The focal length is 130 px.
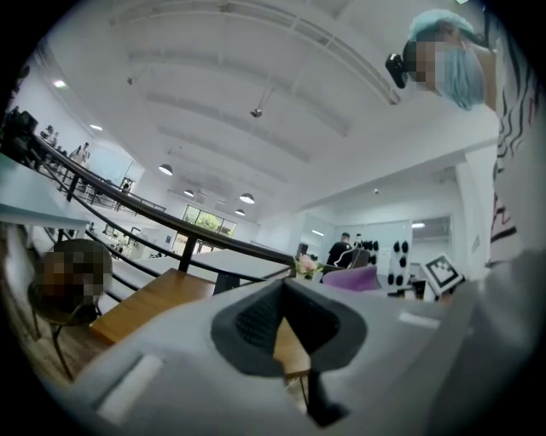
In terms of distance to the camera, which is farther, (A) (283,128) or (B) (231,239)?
(A) (283,128)

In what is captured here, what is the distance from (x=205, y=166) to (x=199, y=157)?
48.0cm

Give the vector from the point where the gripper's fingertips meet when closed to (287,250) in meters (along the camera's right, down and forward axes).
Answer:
(0.312, 1.038, 4.011)

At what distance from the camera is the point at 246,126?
355.7 centimetres

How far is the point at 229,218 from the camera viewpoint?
6.883 metres

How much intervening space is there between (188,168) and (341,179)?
6575mm

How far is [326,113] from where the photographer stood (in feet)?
8.367

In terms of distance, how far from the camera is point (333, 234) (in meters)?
5.350

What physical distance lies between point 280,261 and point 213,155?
5535 millimetres

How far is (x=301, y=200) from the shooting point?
357.4 cm

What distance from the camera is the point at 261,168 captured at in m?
5.123

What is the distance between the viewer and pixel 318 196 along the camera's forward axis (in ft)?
9.474

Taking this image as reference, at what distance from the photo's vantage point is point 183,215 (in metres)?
5.843

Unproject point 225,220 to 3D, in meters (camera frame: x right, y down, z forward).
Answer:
(-2.882, 0.146, 6.787)

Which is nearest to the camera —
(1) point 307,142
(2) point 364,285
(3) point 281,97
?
(2) point 364,285

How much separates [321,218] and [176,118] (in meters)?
7.013

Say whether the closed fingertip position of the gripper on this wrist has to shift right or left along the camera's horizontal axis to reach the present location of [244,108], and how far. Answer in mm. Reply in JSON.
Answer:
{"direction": "left", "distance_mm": 965}

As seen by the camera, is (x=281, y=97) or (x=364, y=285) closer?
(x=364, y=285)

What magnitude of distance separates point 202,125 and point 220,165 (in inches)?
76.22

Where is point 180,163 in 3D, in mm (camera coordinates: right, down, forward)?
(-4671, -2614, 5036)

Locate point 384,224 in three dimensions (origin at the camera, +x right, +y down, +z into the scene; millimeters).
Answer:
(3486, 228, 3539)

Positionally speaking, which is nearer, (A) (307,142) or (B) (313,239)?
(A) (307,142)

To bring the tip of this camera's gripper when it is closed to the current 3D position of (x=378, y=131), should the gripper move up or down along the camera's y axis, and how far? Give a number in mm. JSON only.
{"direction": "up", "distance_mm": 1702}

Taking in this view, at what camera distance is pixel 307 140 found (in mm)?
3583

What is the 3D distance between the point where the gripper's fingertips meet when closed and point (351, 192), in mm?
2534

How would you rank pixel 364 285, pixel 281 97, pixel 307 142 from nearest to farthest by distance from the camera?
pixel 364 285 < pixel 281 97 < pixel 307 142

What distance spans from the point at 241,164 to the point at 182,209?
396.1cm
